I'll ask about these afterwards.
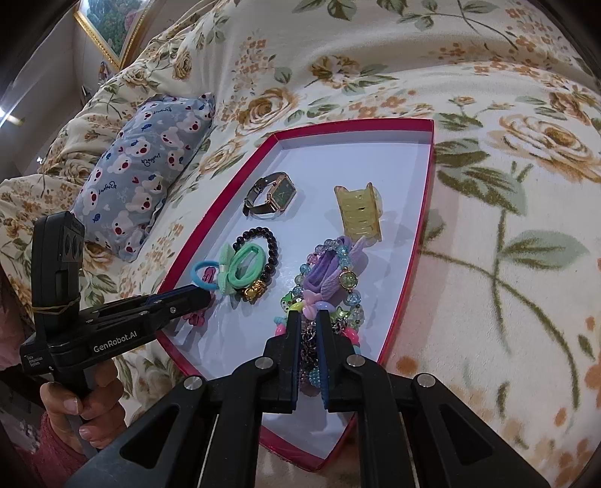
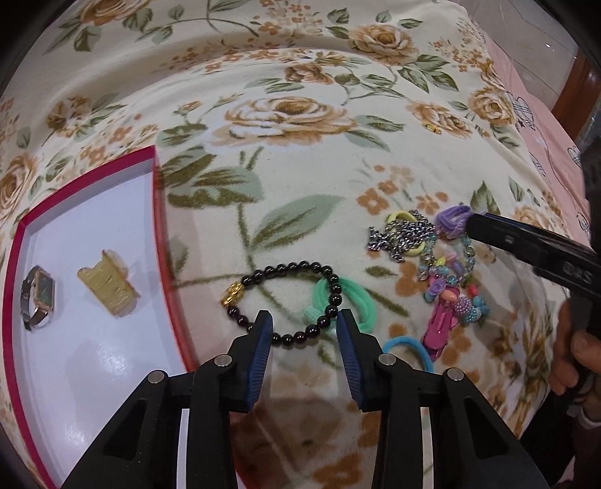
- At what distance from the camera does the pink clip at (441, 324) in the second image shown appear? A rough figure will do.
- 129 mm.
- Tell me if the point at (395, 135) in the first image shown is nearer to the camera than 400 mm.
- Yep.
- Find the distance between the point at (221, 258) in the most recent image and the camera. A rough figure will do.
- 153 mm.
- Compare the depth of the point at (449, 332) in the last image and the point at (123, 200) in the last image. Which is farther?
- The point at (123, 200) in the last image.
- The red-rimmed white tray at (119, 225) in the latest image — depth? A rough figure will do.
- 152 mm.
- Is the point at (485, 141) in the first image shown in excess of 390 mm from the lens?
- Nope.
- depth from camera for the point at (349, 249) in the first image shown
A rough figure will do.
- 149 mm.
